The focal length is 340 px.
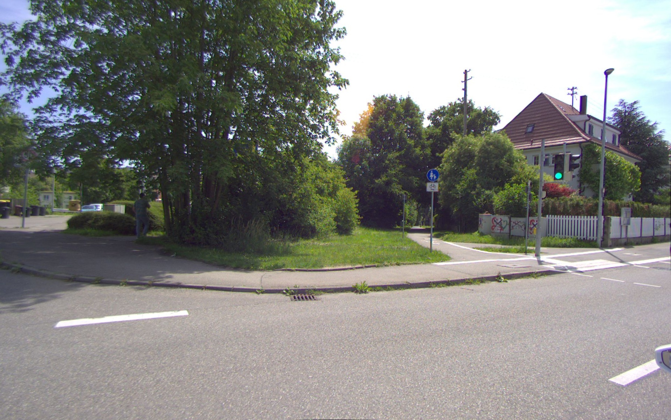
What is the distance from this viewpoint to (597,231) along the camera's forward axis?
1662 cm

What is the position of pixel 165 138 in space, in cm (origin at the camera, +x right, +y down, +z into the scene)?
(-524, -216, 1045)

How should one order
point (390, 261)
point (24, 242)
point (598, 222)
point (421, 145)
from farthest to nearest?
point (421, 145) > point (598, 222) > point (24, 242) > point (390, 261)

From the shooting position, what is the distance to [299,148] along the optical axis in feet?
43.1

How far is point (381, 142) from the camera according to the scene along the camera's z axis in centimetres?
3901

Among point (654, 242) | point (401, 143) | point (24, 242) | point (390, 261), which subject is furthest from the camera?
point (401, 143)

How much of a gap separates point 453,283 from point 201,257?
271 inches

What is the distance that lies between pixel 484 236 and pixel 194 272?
16748mm

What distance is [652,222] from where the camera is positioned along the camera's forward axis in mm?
20746

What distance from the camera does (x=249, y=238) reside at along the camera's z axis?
11548 millimetres

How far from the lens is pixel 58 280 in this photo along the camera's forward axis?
6.47 metres

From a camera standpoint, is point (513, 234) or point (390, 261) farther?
point (513, 234)

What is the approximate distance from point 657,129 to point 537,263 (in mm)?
39993

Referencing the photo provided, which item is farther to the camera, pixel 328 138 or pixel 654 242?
pixel 654 242

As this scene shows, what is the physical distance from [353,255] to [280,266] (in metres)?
2.70

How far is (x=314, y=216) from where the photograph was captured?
755 inches

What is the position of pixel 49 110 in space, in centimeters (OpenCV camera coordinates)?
(-892, -304, 1062)

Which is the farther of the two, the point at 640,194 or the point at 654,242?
the point at 640,194

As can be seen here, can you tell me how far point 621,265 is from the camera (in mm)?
11435

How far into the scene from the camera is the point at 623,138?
126 feet

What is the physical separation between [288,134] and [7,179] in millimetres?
31915

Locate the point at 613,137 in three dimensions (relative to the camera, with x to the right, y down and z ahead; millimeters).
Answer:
(27637, -7225, 34487)

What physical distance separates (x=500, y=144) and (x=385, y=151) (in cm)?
1169
